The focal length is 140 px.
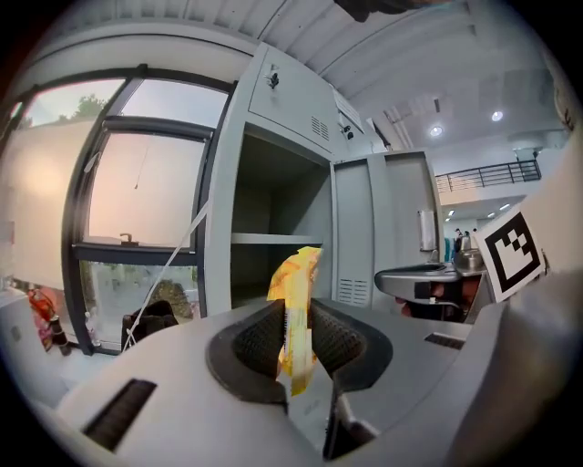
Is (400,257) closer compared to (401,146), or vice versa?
(400,257)

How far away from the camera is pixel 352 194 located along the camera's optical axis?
0.324 meters

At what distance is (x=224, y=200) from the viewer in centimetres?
18.8

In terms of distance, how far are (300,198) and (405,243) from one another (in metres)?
0.352

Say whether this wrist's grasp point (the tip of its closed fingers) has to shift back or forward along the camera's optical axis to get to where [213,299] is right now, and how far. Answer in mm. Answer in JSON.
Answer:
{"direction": "forward", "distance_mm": 60}

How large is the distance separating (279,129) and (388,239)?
0.331m

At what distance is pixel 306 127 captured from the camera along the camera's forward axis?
29.9cm

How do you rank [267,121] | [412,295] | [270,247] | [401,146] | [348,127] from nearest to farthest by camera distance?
[412,295] → [267,121] → [348,127] → [270,247] → [401,146]

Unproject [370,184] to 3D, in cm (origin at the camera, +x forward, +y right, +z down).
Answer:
(29.7, 18.8, -11.7)

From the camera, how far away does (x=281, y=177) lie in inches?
19.05

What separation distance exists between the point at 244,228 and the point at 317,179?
377mm

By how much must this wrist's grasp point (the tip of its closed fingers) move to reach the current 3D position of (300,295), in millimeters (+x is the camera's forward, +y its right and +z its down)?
(-11, -2, -5)

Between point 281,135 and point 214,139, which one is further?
point 214,139

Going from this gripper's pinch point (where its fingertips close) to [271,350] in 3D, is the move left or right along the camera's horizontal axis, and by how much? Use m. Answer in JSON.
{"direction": "left", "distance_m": 0.022}

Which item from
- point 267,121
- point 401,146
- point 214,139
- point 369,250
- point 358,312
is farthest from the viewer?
point 401,146

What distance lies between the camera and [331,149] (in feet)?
1.156

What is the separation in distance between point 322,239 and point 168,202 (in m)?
0.870

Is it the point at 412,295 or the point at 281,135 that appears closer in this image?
the point at 412,295

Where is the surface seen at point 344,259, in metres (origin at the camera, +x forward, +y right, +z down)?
(0.325, 0.129, 0.066)

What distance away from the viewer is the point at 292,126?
0.892 ft

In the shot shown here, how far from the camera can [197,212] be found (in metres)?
0.727

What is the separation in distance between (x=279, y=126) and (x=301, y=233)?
321mm

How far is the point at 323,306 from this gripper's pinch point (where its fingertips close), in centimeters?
2.8

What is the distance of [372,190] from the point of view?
0.951ft

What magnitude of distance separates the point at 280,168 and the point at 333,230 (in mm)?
257

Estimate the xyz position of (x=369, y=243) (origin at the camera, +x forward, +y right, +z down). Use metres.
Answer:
(0.294, 0.178, 0.024)

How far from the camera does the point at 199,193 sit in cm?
73.0
